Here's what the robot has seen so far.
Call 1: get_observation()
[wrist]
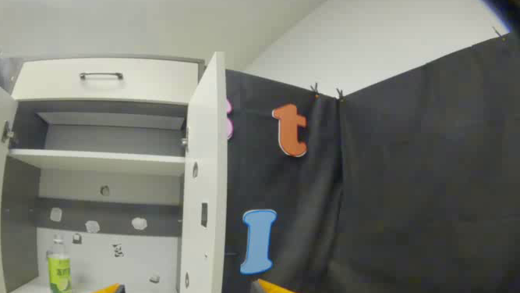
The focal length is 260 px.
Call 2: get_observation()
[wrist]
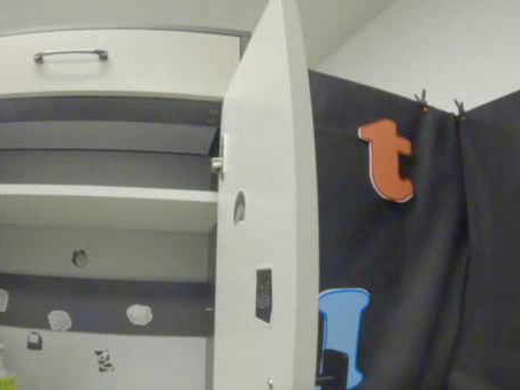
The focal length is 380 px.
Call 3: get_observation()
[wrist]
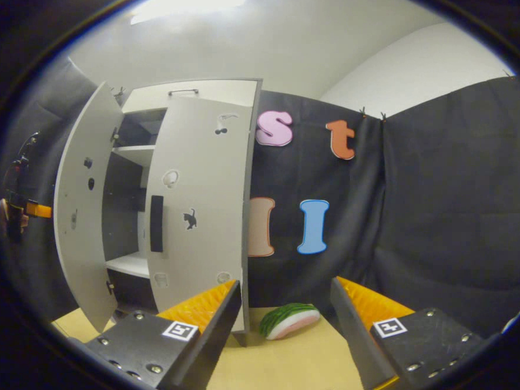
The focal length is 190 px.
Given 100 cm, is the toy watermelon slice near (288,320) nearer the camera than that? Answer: Yes.
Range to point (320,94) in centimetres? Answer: 237.6 cm.
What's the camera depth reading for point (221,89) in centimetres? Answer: 56.6 cm.
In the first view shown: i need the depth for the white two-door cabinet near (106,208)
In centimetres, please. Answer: 66.9 cm.
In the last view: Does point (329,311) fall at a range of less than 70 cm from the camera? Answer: No.
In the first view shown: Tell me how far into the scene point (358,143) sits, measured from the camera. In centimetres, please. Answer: 127.0 cm.
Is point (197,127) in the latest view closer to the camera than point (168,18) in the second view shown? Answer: Yes.
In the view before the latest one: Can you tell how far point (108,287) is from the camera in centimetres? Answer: 63.8 cm.
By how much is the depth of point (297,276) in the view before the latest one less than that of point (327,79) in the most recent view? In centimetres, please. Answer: 178.6 cm.
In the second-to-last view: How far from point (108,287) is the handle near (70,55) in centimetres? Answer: 48.2 cm.
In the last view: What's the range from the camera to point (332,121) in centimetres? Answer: 100.6 cm.
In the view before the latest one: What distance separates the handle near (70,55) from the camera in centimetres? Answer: 48.6 cm.
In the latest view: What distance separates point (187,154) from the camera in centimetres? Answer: 50.6 cm.
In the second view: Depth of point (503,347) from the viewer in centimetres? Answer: 83.1 cm.
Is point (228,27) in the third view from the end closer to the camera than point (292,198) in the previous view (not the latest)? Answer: No.
